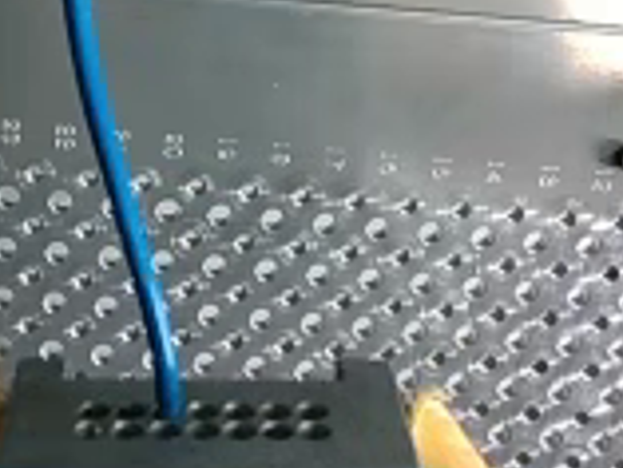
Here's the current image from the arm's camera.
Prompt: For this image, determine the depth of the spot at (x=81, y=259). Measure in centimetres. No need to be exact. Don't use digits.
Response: forty-five centimetres

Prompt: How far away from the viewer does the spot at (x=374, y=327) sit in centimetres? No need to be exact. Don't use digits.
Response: forty-seven centimetres

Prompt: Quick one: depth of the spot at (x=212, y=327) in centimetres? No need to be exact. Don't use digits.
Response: forty-six centimetres

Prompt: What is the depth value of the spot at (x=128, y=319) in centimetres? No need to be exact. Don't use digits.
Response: forty-five centimetres

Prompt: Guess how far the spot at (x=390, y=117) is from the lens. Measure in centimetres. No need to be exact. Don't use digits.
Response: forty-four centimetres

